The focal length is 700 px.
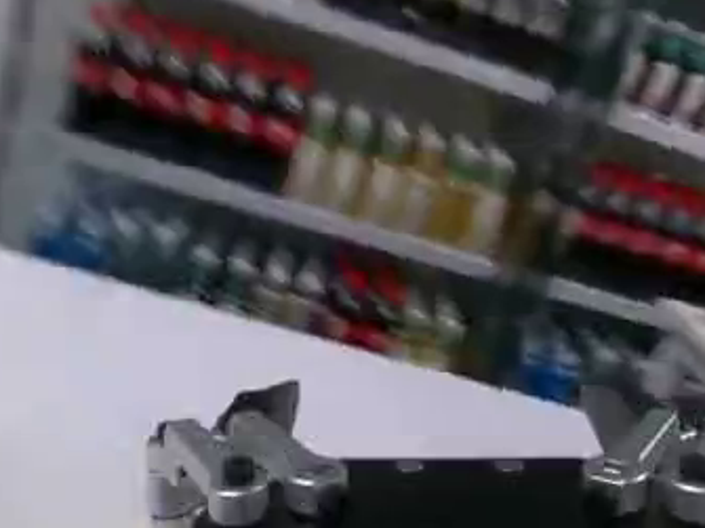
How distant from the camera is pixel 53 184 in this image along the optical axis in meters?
1.540

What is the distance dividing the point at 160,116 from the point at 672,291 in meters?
1.090

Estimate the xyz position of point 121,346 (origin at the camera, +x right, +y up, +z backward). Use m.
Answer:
(-0.160, -0.056, -0.501)

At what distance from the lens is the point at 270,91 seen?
128.8 cm

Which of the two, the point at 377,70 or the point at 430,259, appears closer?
the point at 430,259

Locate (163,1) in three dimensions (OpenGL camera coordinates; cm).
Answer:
(-41.2, 57.5, -151.7)

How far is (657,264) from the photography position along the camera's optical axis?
4.593 ft

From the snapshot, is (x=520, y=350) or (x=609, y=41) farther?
(x=520, y=350)

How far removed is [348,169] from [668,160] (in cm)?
80.1

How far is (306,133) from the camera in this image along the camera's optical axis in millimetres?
1300

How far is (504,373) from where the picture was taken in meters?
1.347

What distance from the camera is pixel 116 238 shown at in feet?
4.286

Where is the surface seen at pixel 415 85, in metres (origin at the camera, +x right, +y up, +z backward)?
(0.148, 0.415, -1.587)

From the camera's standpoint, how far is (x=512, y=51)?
132.2 cm

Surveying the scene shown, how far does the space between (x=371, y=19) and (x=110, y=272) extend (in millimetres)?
676

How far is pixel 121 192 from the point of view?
152.7 cm

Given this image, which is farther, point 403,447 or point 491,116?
point 491,116

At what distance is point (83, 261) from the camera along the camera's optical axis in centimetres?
132.2

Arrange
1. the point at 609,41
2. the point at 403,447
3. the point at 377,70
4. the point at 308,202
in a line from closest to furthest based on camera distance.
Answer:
the point at 403,447
the point at 609,41
the point at 308,202
the point at 377,70

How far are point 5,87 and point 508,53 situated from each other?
2.927 ft

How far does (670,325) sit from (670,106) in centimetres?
46.1

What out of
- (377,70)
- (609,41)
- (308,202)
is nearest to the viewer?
(609,41)

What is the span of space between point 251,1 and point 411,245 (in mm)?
528
